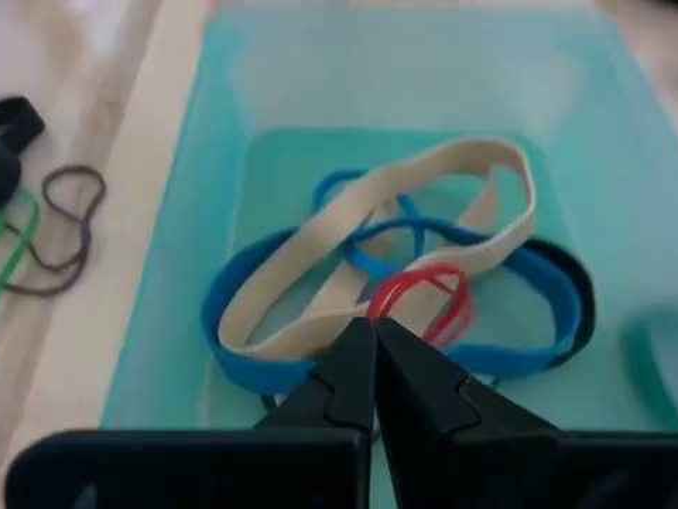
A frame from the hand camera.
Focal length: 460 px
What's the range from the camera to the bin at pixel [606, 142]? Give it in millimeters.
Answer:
Around 209 mm
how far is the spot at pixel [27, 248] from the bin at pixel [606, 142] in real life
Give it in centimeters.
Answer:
Around 27.5 cm
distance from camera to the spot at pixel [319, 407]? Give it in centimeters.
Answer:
Around 6.3 cm
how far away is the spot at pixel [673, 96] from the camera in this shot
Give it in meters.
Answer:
Around 0.288 m
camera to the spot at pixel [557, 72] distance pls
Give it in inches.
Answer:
Around 9.1 in
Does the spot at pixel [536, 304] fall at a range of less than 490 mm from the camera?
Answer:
Yes
